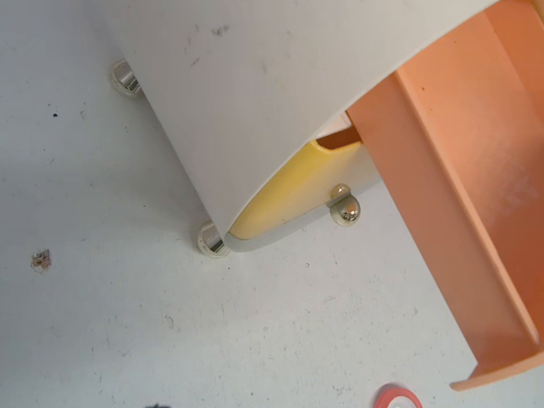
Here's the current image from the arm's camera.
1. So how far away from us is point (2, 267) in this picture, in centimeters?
Depth: 24 centimeters.
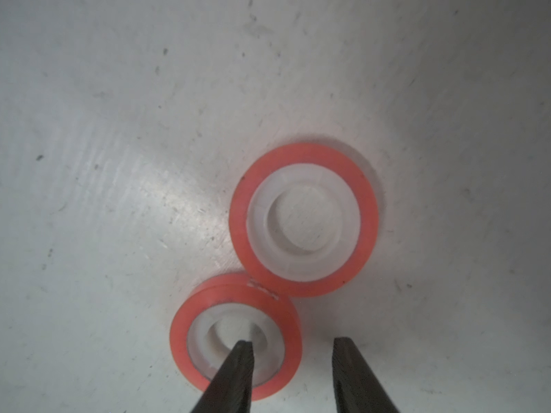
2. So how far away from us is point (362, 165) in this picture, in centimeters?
Depth: 8 centimeters.
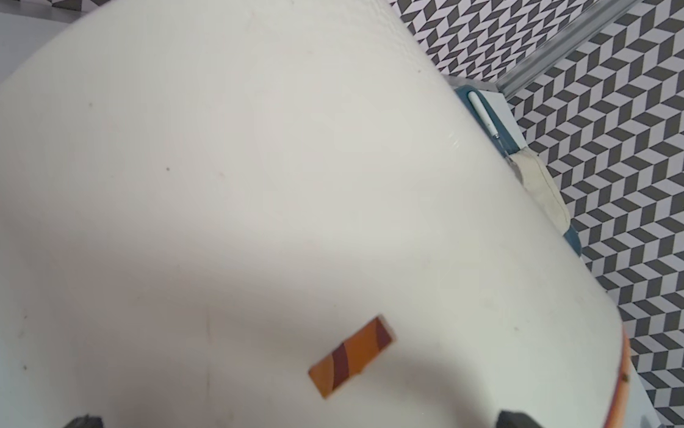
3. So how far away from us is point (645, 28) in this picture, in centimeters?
Depth: 70 centimeters.
